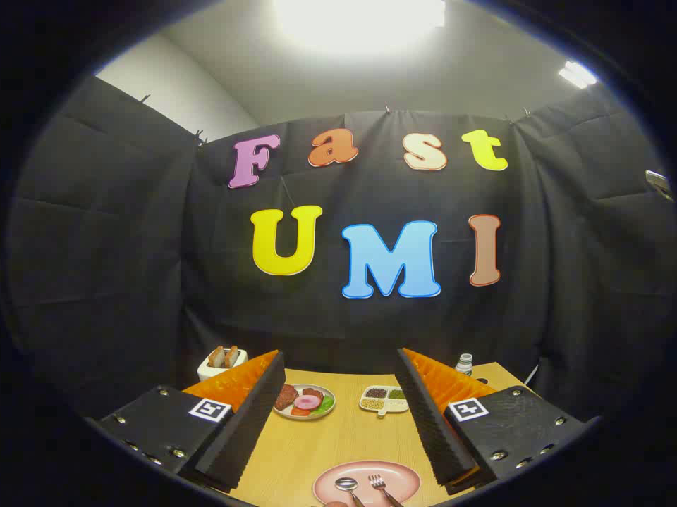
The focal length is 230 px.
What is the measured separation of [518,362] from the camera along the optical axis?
67.6 cm

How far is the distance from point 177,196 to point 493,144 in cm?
152.8

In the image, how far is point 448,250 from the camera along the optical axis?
77.5 centimetres

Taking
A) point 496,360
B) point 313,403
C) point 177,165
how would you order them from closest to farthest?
point 313,403 → point 496,360 → point 177,165

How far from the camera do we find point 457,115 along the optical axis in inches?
31.16

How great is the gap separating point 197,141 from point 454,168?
133.5 cm

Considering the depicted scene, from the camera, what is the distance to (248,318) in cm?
88.1

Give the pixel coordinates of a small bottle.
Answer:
(465, 363)

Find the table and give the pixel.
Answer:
(318, 440)

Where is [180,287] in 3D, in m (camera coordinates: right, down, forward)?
(-0.771, 0.181, 0.930)

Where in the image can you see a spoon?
(347, 486)

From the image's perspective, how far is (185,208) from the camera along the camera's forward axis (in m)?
0.97

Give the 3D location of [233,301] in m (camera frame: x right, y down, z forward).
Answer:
(-0.451, 0.232, 0.896)

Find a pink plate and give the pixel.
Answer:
[399,477]

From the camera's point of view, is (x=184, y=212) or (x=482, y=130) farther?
(x=184, y=212)

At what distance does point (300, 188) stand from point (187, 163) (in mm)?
713

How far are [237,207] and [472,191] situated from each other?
975 mm

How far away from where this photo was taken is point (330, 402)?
1.780 feet

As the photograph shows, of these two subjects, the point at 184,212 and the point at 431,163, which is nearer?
the point at 431,163

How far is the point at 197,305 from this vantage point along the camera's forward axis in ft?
3.04

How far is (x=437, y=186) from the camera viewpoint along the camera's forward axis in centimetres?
79.6
